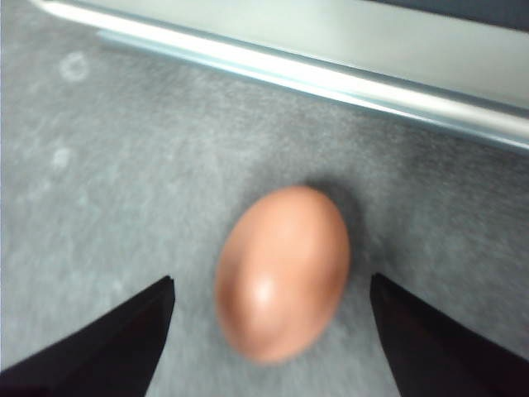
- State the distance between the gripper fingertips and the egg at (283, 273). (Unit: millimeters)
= 8
